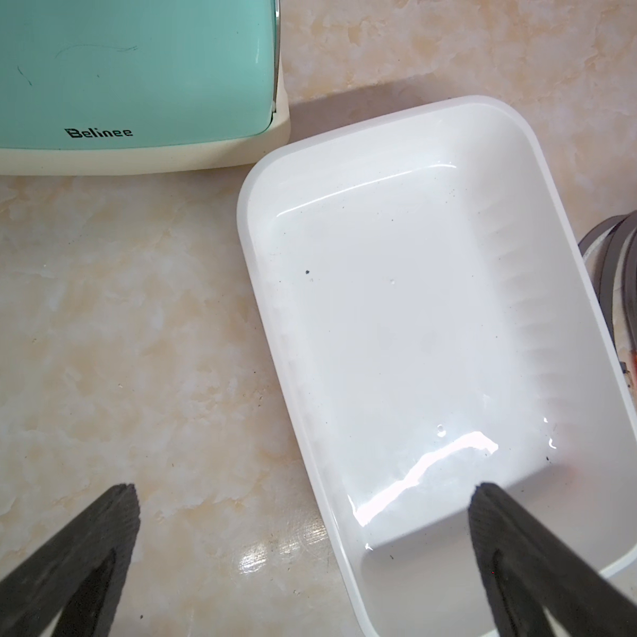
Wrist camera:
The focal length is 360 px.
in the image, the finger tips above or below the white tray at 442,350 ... Below.
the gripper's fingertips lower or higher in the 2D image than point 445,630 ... Higher.
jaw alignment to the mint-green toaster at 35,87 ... Left by 6 inches, up by 4 inches.
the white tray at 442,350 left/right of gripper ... Right.
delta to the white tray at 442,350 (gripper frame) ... Right by 5 inches, down by 4 inches, forward by 8 inches.
